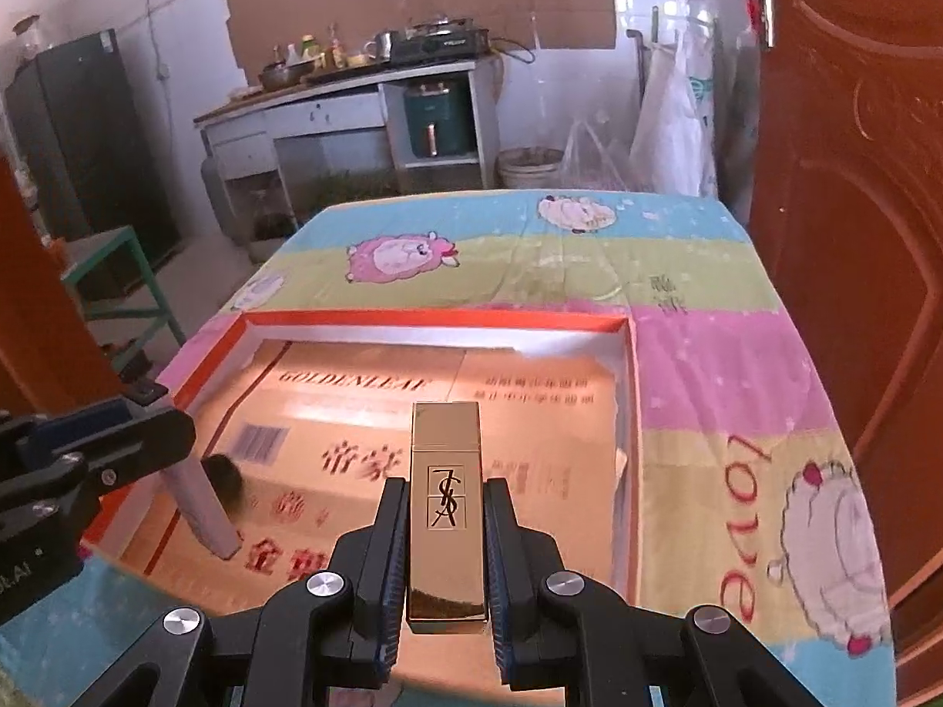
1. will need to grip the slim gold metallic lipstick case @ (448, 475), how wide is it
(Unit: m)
about 0.017 m
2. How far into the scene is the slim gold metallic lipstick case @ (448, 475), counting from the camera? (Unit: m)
about 0.114 m
